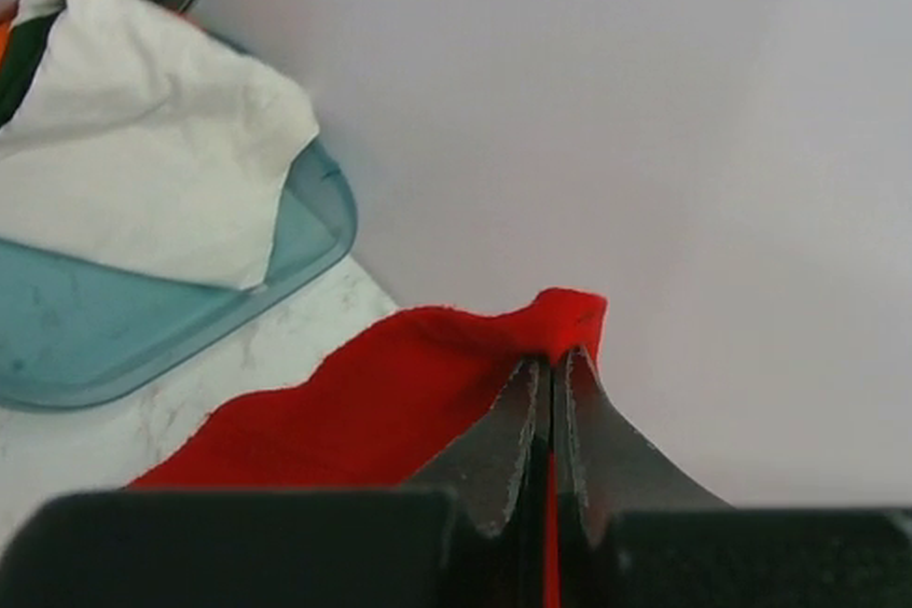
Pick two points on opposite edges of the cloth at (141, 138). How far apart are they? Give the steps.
Actual span ≈ 22.9 cm
Endpoints: (25, 96), (280, 190)
Span in the image = √((280 - 25)² + (190 - 96)²) = 272 px
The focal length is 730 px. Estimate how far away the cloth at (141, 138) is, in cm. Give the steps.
Depth = focal length × actual span / span in the image = 730 × 22.9 / 272 = 61.5 cm
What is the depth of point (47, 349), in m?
0.53
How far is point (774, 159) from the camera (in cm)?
60.6
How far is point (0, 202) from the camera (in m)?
0.53
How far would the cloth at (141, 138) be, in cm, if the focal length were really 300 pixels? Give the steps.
Depth = focal length × actual span / span in the image = 300 × 22.9 / 272 = 25.3 cm
